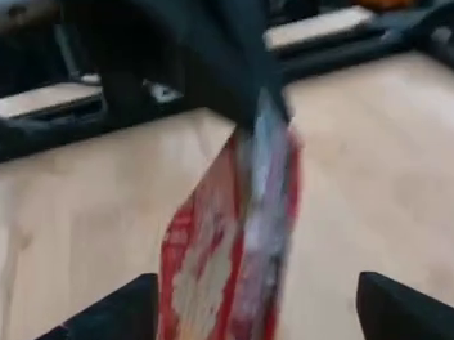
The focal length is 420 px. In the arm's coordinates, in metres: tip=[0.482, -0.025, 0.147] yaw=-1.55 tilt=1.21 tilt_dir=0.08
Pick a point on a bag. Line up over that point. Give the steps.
Bag: pixel (234, 280)
Going straight down, the gripper lands at: (257, 288)
Gap right in the image ≈ -0.006 m
Gap up in the image ≈ 0.004 m
Image right, in the arm's axes = (cos(yaw), sin(yaw)) = (cos(-1.55), sin(-1.55)) = (0.021, -1.000)
Image up, in the arm's axes = (-sin(yaw), cos(yaw)) = (1.000, 0.021)
Move = gap right × image right + gap up × image up = -0.006 × (0.021, -1.000) + 0.004 × (1.000, 0.021) = (0.004, 0.006) m
Goal = tip + move = (0.482, -0.025) + (0.004, 0.006) = (0.486, -0.019) m
Length of the move = √(0.004² + 0.006²) = 0.007 m
Already lined up (within 0.02 m)? 0.007 < 0.02, so yes
